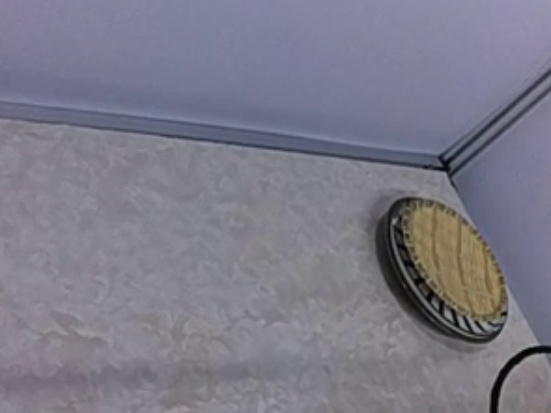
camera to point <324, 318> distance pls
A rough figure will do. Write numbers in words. Six hundred fifty-six millimetres
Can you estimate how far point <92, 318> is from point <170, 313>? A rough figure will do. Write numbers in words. Seventy-four millimetres
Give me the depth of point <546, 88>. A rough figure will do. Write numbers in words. Nine hundred forty-four millimetres
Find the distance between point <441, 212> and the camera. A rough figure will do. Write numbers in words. Eight hundred forty-six millimetres
